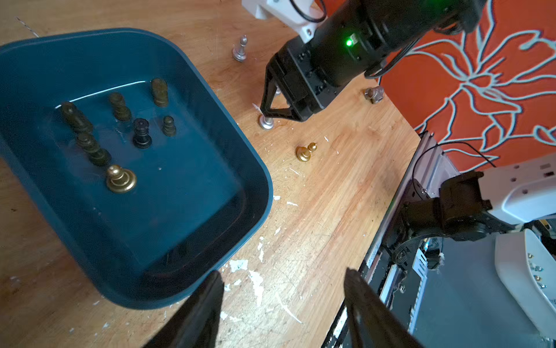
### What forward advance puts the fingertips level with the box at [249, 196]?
Roughly 0.155 m.

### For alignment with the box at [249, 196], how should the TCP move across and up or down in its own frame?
It's 0.042 m to the left and 0.060 m down.

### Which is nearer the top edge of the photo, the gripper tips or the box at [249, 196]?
The box at [249, 196] is closer to the top edge than the gripper tips.

